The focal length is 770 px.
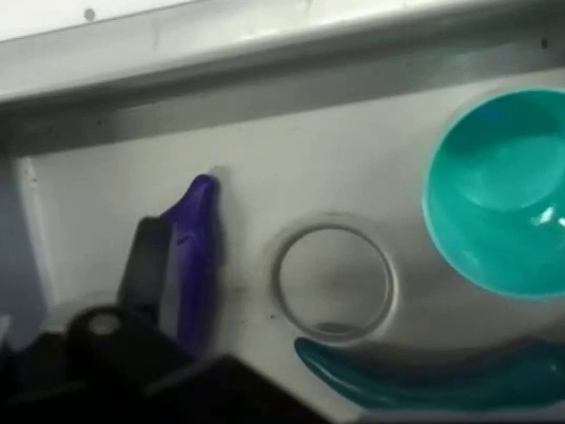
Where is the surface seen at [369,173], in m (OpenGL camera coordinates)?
(0.026, 0.012, -0.237)

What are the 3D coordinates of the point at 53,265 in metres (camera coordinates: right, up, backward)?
(-0.079, -0.018, -0.267)

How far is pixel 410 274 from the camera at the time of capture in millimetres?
240

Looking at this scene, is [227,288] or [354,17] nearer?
[354,17]

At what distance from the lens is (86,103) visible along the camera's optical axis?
0.23m

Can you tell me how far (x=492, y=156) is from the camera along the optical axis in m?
0.21

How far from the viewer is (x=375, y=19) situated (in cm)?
16.8

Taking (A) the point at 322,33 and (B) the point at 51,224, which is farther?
(B) the point at 51,224

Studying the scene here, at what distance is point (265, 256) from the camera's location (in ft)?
0.82

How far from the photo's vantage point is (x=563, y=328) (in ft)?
0.76

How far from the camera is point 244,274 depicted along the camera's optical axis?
0.833 ft

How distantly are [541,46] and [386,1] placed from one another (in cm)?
7.3

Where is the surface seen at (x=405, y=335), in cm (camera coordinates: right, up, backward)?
(3.8, -3.8, -24.4)

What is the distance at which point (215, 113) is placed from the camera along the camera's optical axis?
0.801 feet

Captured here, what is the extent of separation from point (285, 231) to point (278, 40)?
0.09m

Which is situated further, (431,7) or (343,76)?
(343,76)

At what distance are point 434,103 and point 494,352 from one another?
0.08 metres

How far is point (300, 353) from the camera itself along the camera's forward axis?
24.3 cm

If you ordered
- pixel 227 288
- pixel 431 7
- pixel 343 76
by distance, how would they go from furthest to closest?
pixel 227 288 > pixel 343 76 > pixel 431 7

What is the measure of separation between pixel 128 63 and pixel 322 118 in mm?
75

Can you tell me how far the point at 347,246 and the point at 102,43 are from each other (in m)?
0.10

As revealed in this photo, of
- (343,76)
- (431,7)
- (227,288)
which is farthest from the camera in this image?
(227,288)

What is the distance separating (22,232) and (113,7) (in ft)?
0.36
